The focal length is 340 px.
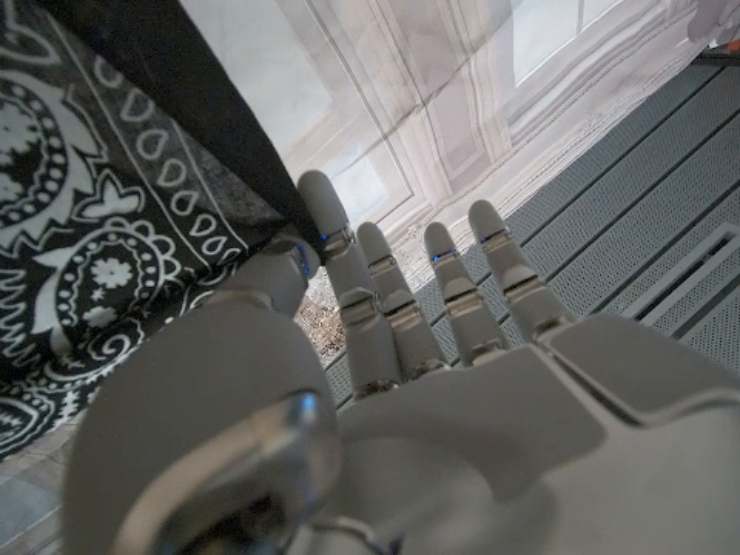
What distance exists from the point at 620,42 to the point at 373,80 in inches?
14.04

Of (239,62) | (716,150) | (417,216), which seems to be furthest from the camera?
(716,150)

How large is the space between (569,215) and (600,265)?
11.06 inches

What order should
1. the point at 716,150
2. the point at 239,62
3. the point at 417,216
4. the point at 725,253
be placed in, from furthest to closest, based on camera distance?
the point at 716,150
the point at 725,253
the point at 417,216
the point at 239,62

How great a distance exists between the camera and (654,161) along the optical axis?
131.7 centimetres

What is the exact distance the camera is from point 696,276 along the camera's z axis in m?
0.991

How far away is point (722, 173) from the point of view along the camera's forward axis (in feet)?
3.715

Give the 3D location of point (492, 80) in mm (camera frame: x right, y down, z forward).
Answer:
(136, -199, 378)

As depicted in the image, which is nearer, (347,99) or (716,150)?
(347,99)

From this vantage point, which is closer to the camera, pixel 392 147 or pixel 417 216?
pixel 392 147

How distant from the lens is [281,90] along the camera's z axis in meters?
0.297

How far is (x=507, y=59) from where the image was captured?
1.213 ft

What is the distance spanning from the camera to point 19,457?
39.8 cm

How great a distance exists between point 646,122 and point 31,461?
206.1 centimetres

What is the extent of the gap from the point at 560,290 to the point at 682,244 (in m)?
0.382

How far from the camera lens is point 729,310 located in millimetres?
897

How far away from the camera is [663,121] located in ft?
4.623

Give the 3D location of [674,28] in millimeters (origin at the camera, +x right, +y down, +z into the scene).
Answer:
(426, -320, 466)

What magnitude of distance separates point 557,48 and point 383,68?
22.9 centimetres

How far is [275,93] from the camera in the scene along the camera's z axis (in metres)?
0.297

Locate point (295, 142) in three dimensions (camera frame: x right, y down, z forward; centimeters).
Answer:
(-6.8, -11.3, 32.0)

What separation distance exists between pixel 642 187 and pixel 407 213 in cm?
132.4

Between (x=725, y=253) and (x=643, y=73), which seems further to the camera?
(x=725, y=253)
